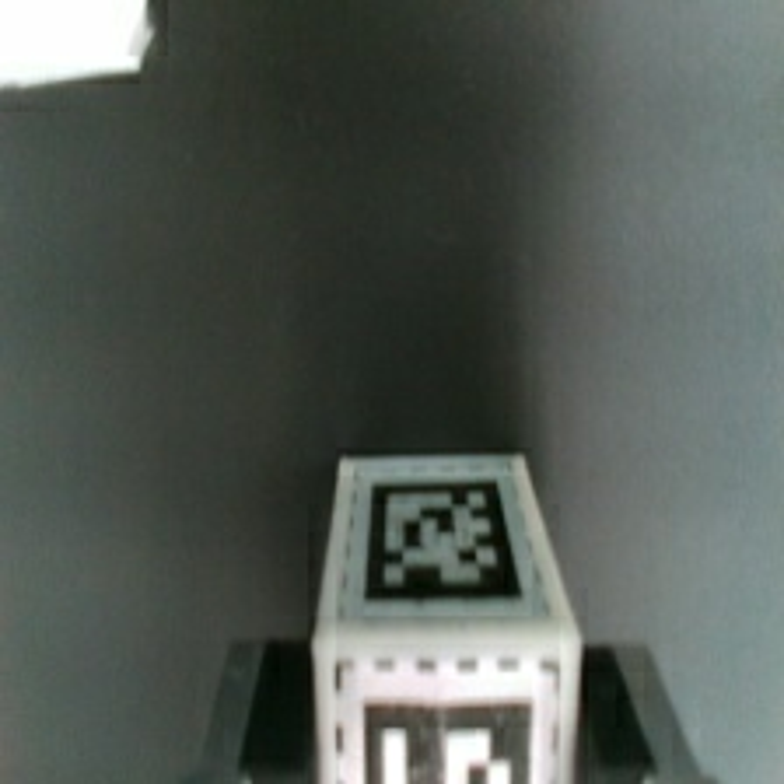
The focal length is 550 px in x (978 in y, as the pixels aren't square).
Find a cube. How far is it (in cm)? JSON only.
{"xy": [446, 638], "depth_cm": 5.9}
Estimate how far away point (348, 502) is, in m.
0.077
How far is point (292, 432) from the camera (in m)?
0.092
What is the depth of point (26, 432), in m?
0.093
